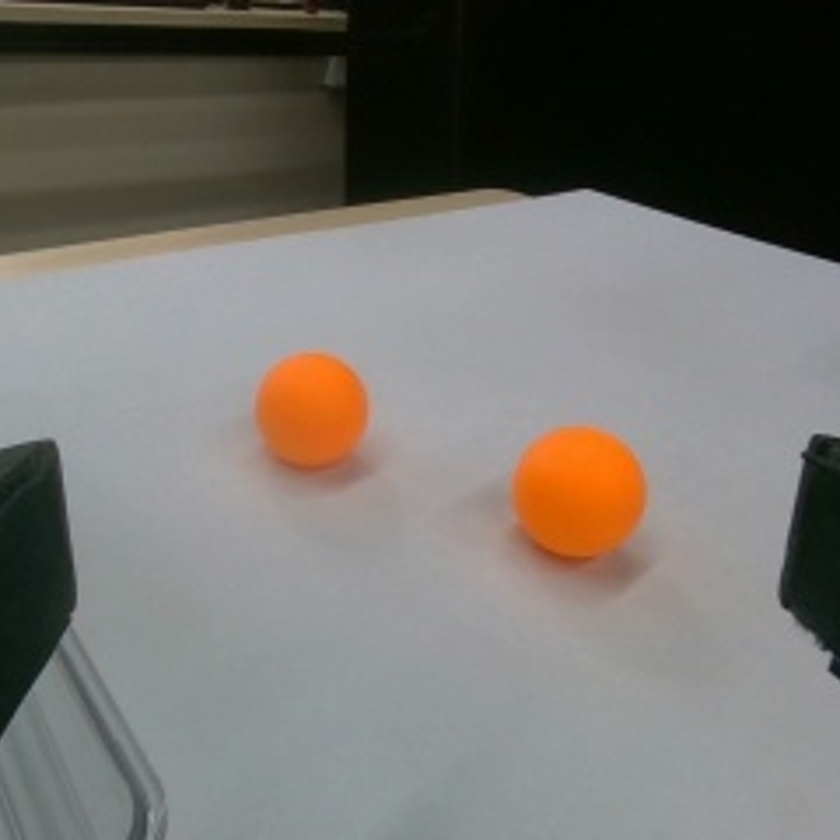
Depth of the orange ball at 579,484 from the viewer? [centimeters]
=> The depth is 21.9cm.
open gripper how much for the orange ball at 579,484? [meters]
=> Approximately 0.038m.
